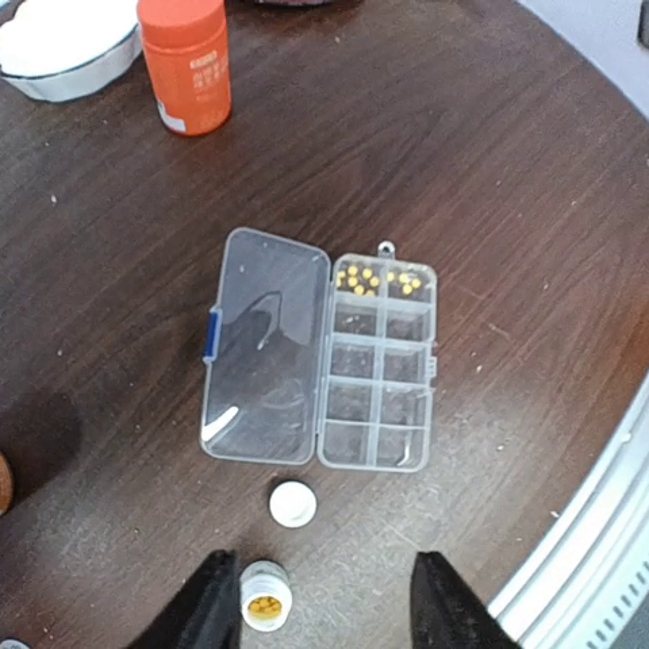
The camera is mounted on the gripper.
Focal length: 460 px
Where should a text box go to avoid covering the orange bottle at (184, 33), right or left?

Right

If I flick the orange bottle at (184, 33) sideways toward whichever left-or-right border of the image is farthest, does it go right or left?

Right

